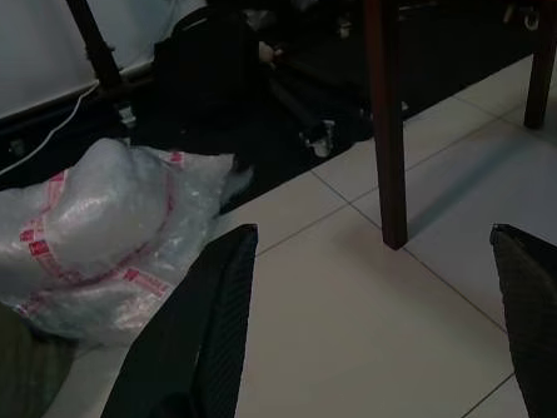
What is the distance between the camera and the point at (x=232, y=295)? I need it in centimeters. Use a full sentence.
From the lens, the point at (x=232, y=295) is about 9.0cm away.
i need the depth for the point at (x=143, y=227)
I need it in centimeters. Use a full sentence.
The depth at the point at (x=143, y=227) is 106.3cm.
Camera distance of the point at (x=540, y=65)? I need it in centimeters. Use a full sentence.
Looking through the camera, the point at (x=540, y=65) is about 118.0cm away.
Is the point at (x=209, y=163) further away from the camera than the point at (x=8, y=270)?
Yes
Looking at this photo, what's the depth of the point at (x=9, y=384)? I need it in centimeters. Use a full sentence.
The depth of the point at (x=9, y=384) is 94.4cm.
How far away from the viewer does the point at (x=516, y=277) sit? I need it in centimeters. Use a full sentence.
Measured from the camera, the point at (x=516, y=277) is 9.7cm away.
